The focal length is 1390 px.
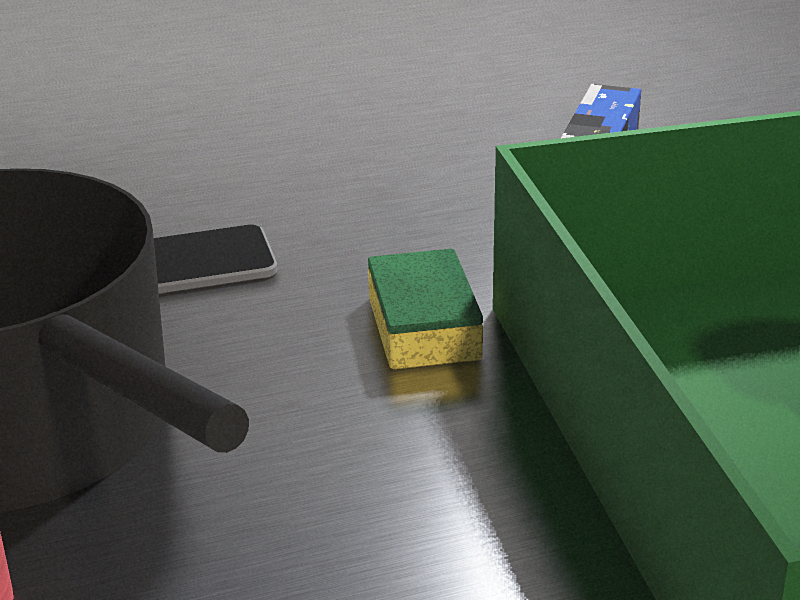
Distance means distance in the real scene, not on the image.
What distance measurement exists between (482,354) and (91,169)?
16.55 inches

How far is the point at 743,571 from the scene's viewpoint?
0.58 meters

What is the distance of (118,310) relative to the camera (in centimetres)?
75.3

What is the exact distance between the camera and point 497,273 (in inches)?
35.90

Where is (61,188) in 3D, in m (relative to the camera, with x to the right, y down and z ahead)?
(-0.211, -0.070, 0.869)

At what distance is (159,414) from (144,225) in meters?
0.22

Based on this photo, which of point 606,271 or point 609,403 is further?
point 606,271

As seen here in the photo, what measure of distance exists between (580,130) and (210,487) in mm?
465

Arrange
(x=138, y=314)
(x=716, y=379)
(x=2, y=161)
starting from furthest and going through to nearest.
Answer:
(x=2, y=161), (x=716, y=379), (x=138, y=314)

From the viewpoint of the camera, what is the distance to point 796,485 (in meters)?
0.77

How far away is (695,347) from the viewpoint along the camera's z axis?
886mm

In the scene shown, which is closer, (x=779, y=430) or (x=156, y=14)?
(x=779, y=430)

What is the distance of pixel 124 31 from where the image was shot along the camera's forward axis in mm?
1415

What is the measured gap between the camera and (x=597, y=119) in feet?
3.64

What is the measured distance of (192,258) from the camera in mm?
987

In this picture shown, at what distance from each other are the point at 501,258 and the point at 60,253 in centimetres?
28.3

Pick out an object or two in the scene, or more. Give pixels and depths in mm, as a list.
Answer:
- sponge (424, 309): 875 mm

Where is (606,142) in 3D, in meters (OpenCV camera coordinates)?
(0.131, -0.100, 0.885)
